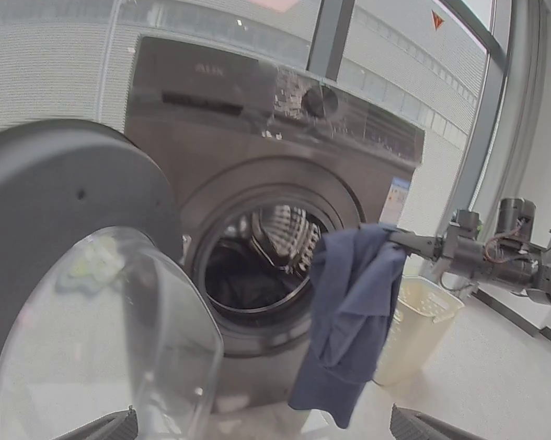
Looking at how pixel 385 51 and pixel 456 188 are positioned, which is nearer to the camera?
pixel 385 51

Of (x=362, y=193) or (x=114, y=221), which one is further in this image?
(x=362, y=193)

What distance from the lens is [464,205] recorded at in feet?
6.21

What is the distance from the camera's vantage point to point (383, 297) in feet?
1.20

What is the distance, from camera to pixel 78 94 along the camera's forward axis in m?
0.85

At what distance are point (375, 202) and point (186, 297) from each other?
0.45m

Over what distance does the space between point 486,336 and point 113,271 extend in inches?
85.37

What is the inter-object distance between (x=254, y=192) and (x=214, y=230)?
0.10 m

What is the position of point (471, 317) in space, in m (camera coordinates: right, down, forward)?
(1.522, 0.674, 1.734)

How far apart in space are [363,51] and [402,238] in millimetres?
1305

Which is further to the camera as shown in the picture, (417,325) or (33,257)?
(417,325)

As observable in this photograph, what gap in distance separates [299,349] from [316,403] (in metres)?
0.17

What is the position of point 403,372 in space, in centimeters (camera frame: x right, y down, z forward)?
(51.3, 57.4, 89.2)

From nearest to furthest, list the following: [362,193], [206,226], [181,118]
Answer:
1. [181,118]
2. [206,226]
3. [362,193]

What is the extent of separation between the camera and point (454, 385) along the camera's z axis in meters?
0.94

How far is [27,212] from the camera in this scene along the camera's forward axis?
0.359ft

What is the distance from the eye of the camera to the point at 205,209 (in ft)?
1.48

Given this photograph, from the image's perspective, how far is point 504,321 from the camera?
5.971ft

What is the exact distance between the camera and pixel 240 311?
24.41 inches

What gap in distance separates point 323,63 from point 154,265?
1.19 metres

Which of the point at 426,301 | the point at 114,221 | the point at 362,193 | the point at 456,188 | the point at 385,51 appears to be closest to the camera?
the point at 114,221

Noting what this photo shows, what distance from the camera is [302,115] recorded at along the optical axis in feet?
1.47

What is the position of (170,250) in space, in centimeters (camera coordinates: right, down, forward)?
(-14.1, 3.8, 34.9)
